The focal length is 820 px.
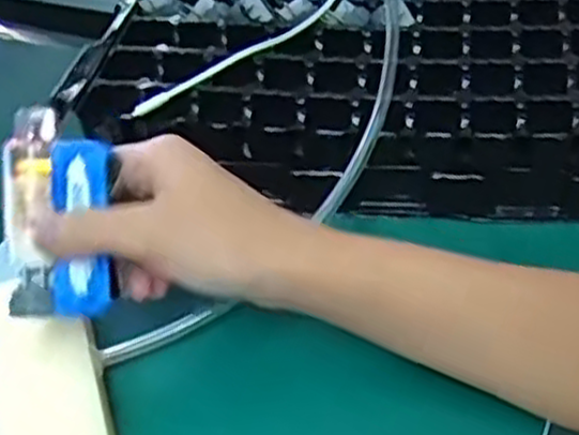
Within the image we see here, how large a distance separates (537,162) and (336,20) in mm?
174

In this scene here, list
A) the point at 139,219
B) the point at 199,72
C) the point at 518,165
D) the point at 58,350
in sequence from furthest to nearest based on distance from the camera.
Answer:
the point at 199,72 > the point at 518,165 > the point at 58,350 > the point at 139,219

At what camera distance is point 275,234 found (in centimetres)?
37.7

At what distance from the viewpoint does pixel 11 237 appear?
1.287 feet

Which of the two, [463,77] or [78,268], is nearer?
[78,268]

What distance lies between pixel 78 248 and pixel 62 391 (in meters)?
0.073

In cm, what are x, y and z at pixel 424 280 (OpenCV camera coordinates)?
(6.3, 2.9, 37.8)

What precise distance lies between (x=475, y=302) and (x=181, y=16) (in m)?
0.303

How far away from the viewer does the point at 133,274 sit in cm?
39.9

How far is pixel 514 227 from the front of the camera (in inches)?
19.23

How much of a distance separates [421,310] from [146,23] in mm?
300

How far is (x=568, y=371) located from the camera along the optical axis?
373mm

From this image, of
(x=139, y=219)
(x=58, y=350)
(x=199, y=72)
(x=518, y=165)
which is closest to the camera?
(x=139, y=219)

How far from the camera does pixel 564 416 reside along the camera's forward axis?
0.379m

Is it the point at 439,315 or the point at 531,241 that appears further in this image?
the point at 531,241

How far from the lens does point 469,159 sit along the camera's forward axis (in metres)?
0.474

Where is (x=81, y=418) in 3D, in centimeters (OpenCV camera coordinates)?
(-9.4, 9.2, 39.3)

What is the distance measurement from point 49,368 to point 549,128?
0.300 m

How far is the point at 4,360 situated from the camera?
0.410m

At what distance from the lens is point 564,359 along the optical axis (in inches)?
14.65

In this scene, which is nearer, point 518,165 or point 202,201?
point 202,201

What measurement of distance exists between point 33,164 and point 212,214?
0.085 m

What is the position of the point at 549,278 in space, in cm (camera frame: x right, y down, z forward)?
(12.5, 2.9, 38.3)
